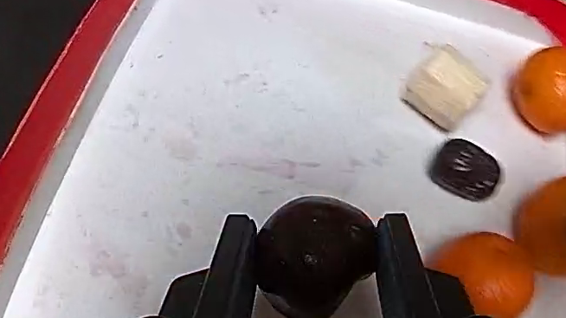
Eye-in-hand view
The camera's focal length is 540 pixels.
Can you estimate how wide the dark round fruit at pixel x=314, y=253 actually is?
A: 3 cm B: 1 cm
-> A
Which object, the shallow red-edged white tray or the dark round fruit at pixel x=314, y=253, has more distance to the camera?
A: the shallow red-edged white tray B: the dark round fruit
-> A
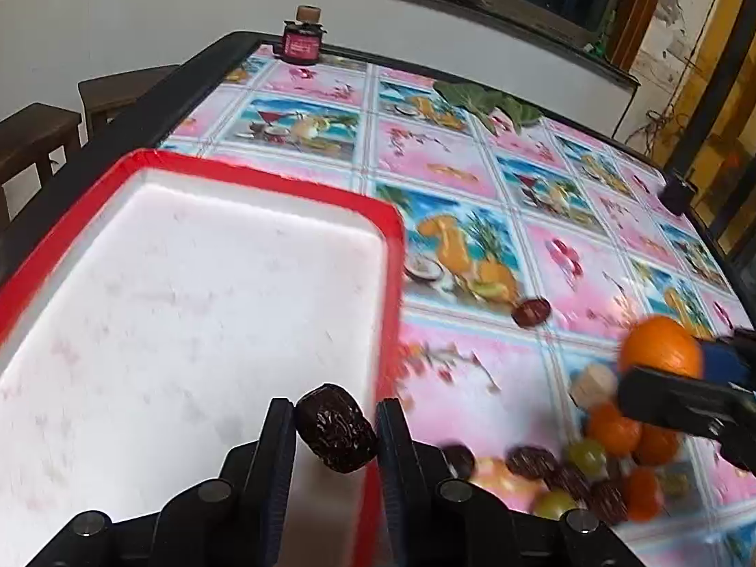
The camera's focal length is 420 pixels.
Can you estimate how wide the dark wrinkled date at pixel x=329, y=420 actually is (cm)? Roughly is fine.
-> 2 cm
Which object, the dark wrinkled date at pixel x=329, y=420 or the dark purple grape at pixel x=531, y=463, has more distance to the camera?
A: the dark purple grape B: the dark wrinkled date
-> A
